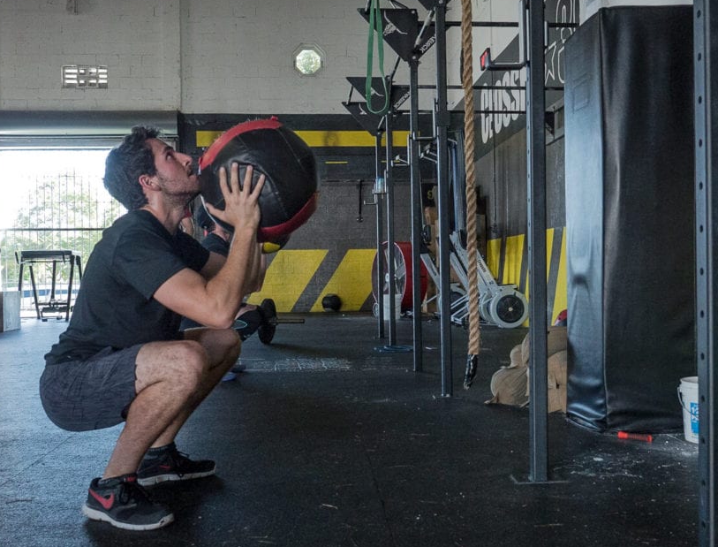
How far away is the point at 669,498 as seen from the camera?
175cm

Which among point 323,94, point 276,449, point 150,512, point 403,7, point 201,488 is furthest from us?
point 323,94

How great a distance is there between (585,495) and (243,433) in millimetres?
1250

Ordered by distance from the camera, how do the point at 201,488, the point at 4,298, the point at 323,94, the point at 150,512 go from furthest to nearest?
the point at 323,94 > the point at 4,298 > the point at 201,488 > the point at 150,512

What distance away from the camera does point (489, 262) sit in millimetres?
7420

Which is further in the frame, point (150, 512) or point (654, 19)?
point (654, 19)

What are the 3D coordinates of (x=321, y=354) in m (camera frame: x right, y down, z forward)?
(-0.27, 0.57, 4.72)

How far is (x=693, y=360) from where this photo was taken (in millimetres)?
2464

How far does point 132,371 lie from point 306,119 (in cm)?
767

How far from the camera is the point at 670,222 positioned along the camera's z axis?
2418mm

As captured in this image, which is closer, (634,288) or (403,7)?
(634,288)

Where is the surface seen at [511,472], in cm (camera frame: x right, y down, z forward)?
(45, 58, 199)

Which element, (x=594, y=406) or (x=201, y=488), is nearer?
(x=201, y=488)

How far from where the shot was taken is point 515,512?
1.66m

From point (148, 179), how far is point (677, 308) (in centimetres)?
183

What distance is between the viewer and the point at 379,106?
208 inches

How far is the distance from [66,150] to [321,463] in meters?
8.07

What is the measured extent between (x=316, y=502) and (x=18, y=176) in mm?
8745

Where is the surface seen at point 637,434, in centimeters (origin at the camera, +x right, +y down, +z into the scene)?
(97, 56, 240)

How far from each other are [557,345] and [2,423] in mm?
2314

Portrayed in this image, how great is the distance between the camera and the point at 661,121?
7.95ft

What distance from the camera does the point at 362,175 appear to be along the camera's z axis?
29.5ft

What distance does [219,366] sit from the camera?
1.99 metres
